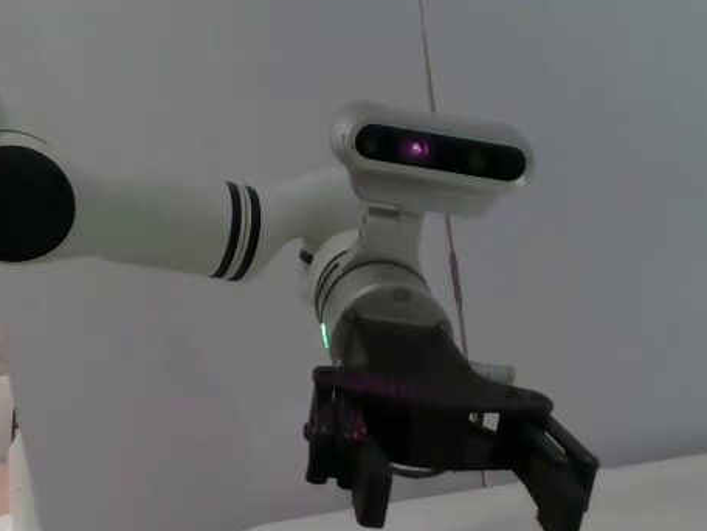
- estimated 3D distance, point (146, 312) to point (413, 84): 29.8 centimetres
- point (146, 312) distance from lens: 80.0 centimetres
- d(point (98, 283), point (140, 308)): 4.1 centimetres
- estimated 3D distance, point (115, 311) to point (222, 58): 23.1 centimetres
